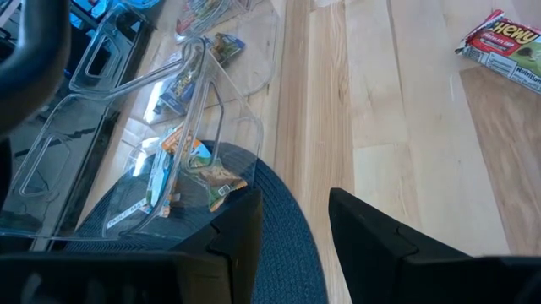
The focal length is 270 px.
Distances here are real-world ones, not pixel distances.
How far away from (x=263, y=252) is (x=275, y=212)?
1.37 inches

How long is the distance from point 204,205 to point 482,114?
0.25m

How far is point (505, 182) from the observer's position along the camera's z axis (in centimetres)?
17.2

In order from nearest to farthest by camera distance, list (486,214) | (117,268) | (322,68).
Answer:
(117,268) < (486,214) < (322,68)

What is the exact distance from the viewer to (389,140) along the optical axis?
0.22 meters

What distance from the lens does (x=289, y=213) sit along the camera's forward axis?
235 millimetres

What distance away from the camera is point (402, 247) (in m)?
0.06

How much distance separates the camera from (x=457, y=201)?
181 mm

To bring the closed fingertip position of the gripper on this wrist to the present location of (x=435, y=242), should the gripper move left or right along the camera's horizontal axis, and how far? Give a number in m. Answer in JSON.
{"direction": "right", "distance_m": 0.028}

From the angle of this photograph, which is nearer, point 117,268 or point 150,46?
point 117,268

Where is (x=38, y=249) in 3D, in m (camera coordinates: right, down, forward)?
(-0.316, 0.128, 0.365)

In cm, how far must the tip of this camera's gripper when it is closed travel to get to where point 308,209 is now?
12.5

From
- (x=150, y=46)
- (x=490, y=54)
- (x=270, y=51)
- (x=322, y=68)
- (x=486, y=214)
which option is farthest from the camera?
(x=150, y=46)

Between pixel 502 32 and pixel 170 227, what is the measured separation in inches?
13.31

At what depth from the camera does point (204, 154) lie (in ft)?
0.96

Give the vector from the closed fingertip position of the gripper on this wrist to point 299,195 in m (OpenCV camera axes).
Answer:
(0.014, 0.016, 0.130)

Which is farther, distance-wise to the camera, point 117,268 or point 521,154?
point 521,154

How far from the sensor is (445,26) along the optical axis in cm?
24.2

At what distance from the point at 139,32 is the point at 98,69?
0.637ft

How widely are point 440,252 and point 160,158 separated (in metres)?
0.32

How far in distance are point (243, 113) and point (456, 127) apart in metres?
0.21

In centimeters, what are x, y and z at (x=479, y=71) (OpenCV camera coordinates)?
(16.1, -6.5, 21.0)

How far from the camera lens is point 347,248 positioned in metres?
0.09

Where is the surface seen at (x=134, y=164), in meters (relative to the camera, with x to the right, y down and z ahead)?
(-0.196, 0.013, 0.387)

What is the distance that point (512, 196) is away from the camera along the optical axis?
0.17 m

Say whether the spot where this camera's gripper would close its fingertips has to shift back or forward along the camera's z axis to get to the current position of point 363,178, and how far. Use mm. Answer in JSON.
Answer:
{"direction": "forward", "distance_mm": 109}
